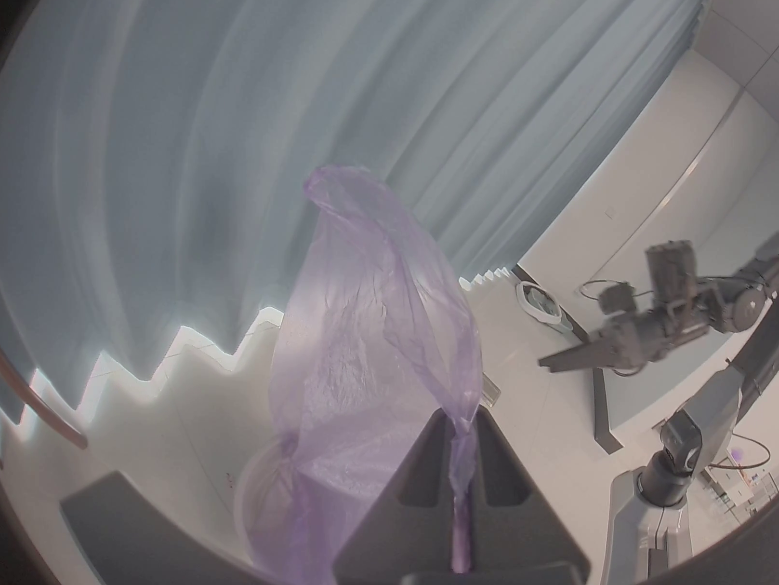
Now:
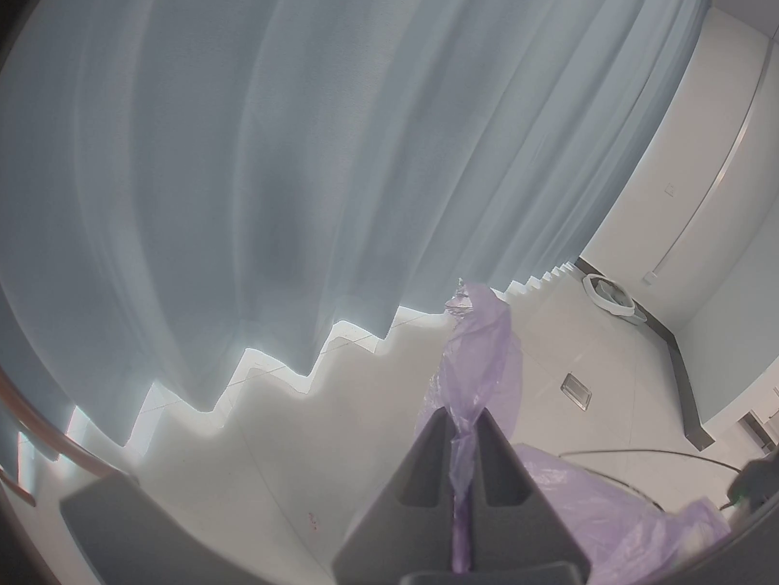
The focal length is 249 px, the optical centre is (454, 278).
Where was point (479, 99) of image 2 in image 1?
[399, 125]
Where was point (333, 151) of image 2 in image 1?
[257, 172]
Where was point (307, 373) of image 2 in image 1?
[232, 351]
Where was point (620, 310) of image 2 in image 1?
[547, 318]
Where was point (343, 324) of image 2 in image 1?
[269, 310]
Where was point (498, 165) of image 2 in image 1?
[421, 180]
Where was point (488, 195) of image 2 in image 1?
[410, 205]
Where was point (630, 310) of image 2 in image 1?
[557, 319]
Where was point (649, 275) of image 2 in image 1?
[580, 287]
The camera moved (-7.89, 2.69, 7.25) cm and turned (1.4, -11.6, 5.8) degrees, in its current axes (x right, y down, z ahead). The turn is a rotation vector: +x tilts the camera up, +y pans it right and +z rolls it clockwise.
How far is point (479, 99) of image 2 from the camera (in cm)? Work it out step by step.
Same point in image 1: (399, 125)
Lens distortion: too large to triangulate
Depth ~ 33.0 cm
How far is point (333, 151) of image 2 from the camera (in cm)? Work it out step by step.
Same point in image 1: (257, 172)
Lens distortion: too large to triangulate
Depth ~ 22.6 cm
